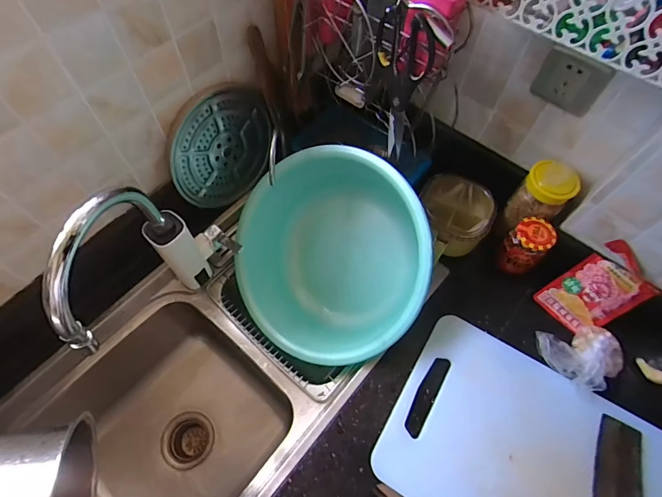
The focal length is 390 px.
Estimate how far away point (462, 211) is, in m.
0.72
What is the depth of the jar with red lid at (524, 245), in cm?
71.6
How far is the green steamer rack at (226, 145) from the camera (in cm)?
72.6
